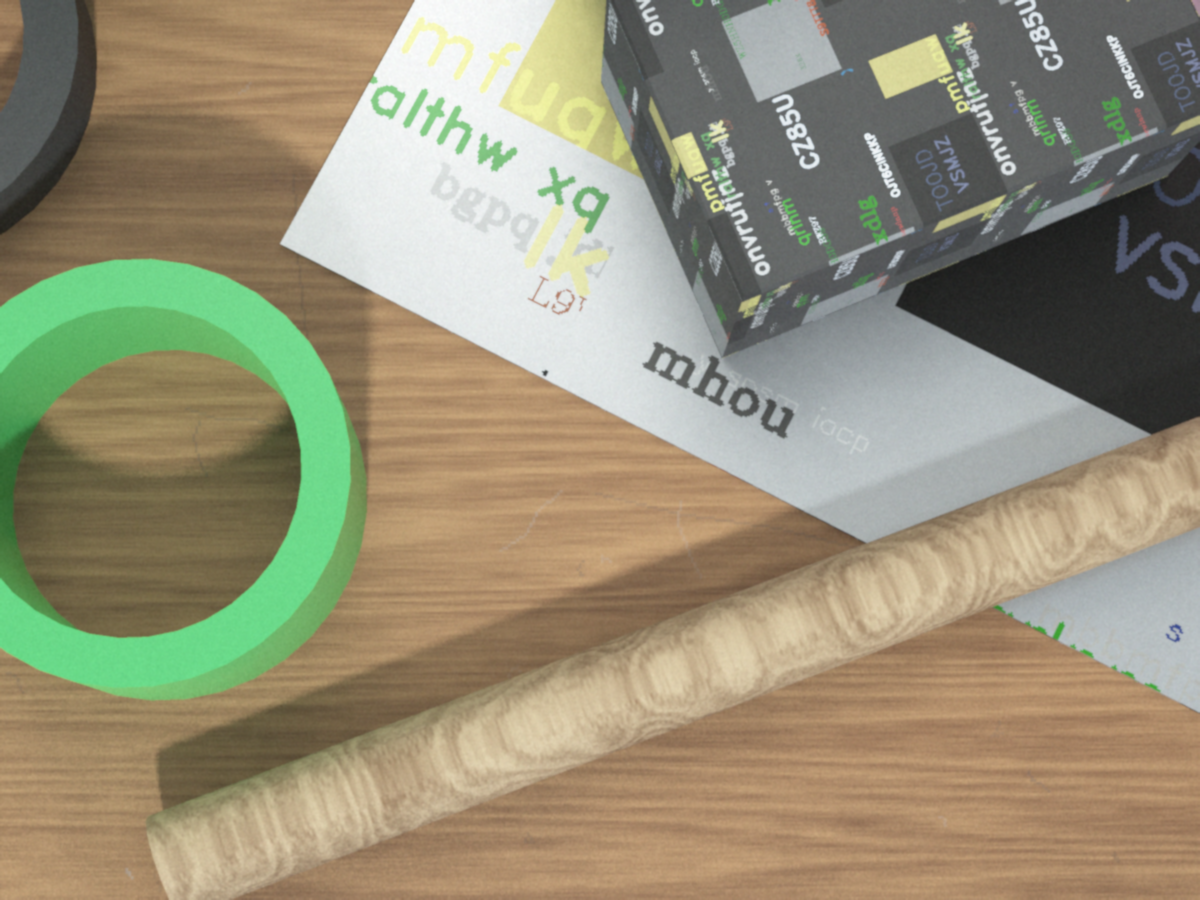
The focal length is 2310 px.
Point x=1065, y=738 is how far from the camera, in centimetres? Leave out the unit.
56.4

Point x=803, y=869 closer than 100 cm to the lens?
yep

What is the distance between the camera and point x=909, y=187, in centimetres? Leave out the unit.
51.8

